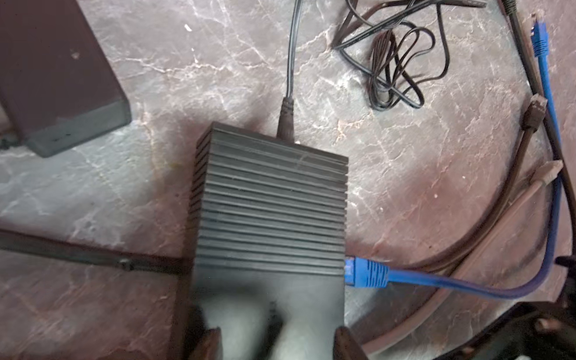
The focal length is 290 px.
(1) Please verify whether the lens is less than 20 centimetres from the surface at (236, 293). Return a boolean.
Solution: true
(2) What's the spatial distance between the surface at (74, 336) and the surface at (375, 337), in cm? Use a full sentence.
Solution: The vector from the surface at (74, 336) to the surface at (375, 337) has a length of 14.3 centimetres.
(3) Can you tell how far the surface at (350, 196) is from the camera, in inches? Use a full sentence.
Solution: In this image, the depth of the surface at (350, 196) is roughly 7.0 inches.
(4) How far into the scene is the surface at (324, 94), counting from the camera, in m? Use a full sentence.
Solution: In camera coordinates, the surface at (324, 94) has a depth of 0.182 metres.
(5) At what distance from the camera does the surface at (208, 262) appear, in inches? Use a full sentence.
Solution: The distance between the lens and the surface at (208, 262) is 4.0 inches.
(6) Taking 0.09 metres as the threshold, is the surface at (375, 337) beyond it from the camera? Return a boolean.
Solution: true
